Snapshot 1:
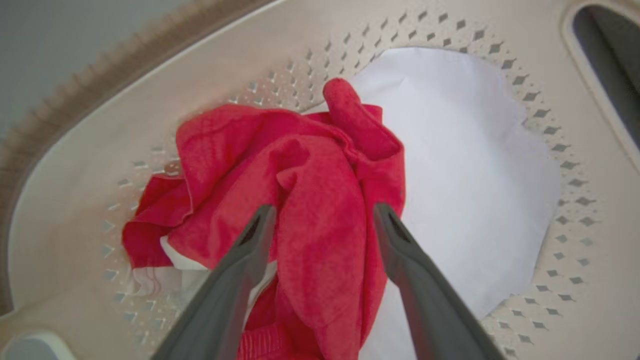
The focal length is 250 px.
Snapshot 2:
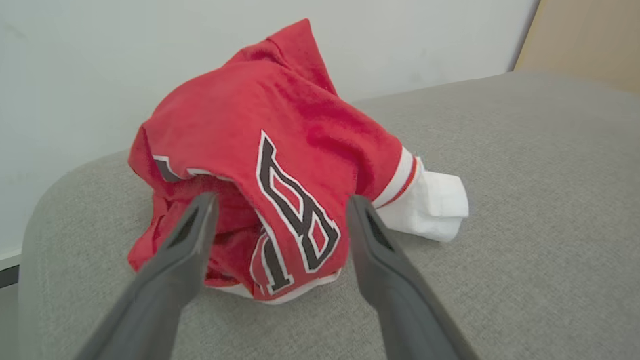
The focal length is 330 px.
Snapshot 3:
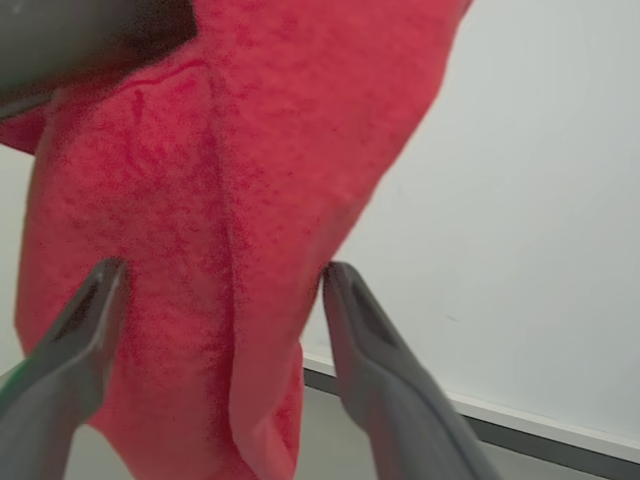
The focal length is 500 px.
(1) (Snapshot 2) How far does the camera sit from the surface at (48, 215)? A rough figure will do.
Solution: 270 millimeters.
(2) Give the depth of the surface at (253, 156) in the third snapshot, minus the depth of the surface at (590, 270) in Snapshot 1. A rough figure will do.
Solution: -40 millimeters.
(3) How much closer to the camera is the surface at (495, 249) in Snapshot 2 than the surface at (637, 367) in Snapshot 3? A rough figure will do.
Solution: 437 millimeters.
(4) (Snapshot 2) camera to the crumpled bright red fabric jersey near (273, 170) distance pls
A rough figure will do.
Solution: 125 millimeters.
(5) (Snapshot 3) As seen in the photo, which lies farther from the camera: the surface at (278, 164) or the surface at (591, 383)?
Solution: The surface at (591, 383).
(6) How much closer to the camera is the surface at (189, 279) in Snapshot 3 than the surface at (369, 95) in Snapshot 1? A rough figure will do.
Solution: 73 millimeters.
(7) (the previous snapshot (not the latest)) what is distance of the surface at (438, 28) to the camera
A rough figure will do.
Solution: 866 millimeters.
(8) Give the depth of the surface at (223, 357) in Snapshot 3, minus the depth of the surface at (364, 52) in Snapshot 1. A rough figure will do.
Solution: -56 millimeters.
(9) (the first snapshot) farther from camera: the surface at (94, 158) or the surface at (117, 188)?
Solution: The surface at (117, 188).
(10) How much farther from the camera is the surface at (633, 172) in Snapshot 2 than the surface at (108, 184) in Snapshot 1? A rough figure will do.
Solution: 201 millimeters.
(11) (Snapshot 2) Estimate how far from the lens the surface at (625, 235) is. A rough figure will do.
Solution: 253 millimeters.
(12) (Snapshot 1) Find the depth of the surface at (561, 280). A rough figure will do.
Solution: 143 millimeters.
